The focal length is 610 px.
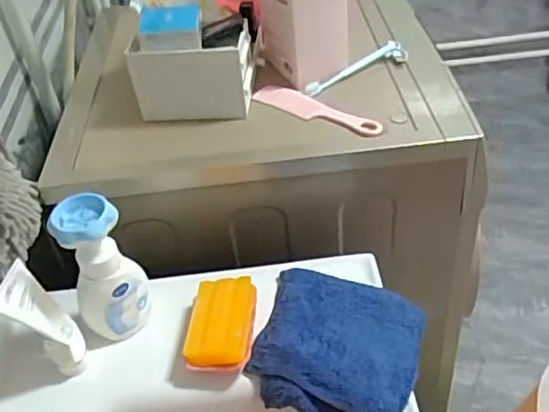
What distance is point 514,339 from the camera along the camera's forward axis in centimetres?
179.4

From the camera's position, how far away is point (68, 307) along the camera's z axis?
82.1 cm

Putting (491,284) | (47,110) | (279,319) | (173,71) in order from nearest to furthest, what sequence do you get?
(279,319), (173,71), (47,110), (491,284)

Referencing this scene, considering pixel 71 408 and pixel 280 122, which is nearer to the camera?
pixel 71 408

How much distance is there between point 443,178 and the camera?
0.862 metres

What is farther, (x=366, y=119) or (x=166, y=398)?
(x=366, y=119)

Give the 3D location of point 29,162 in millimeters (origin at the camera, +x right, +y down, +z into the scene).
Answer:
(-408, -72, 1023)

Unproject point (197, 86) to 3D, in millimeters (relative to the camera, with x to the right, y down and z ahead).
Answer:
(-109, -170, 867)

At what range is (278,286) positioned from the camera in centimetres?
80.6

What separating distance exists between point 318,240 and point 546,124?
1.871m

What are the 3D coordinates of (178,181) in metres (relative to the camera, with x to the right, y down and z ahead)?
(-0.131, -0.034, 0.836)

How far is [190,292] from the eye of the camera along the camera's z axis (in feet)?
2.680

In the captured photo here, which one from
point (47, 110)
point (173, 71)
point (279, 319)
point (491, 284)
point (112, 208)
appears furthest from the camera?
point (491, 284)

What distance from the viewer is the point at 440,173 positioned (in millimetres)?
856

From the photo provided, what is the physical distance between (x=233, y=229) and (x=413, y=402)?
374mm

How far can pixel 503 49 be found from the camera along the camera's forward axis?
2296 mm

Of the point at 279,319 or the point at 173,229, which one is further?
the point at 173,229

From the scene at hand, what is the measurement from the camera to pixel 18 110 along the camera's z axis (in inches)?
40.24

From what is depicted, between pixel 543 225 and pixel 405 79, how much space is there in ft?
4.434

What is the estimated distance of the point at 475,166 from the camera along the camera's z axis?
85.6cm

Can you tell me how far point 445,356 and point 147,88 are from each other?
74.0 centimetres

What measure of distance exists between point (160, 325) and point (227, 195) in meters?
0.201

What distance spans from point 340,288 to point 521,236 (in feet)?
4.800
